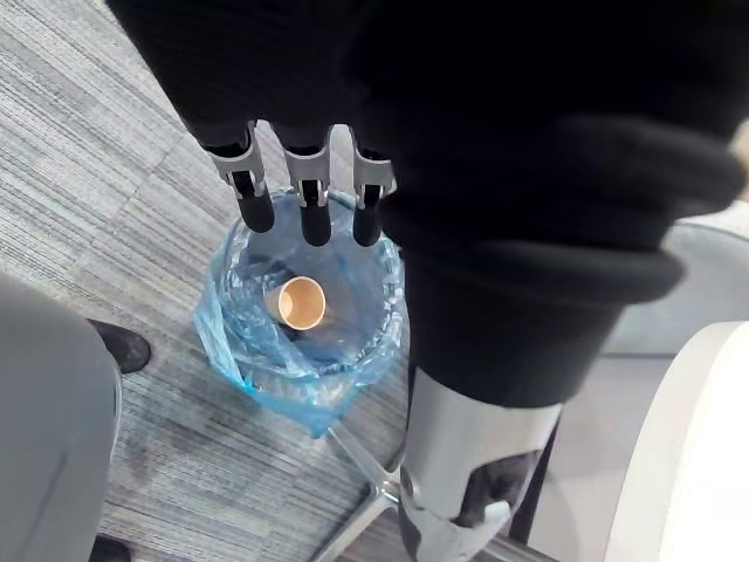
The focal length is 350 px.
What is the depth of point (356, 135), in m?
0.07
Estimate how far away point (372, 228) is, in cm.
16.1
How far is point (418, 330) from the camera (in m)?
0.08
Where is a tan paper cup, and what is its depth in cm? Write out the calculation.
Location: (295, 303)
Endpoints: (286, 283), (310, 328)
Span in pixels = sqrt((310 - 286)**2 + (328 - 283)**2) = 51 px
Real span ~ 8.0 cm
Distance from the camera = focal length * real span / span in pixels = 350 * 8.0 / 51 = 54.9 cm
